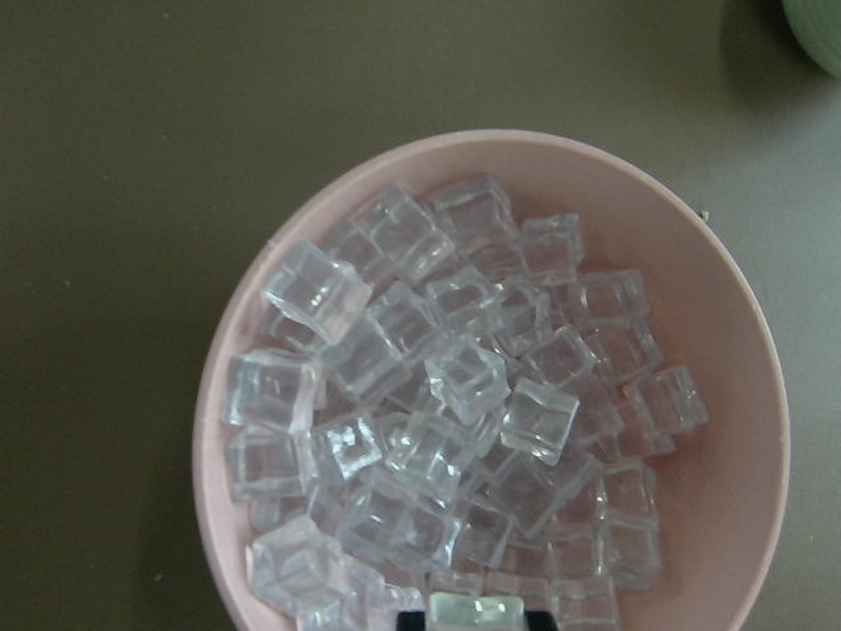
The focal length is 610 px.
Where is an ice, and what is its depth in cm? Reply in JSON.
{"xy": [317, 289], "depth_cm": 19.0}
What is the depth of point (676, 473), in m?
0.252
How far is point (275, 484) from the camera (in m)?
0.197
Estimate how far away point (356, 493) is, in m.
0.217
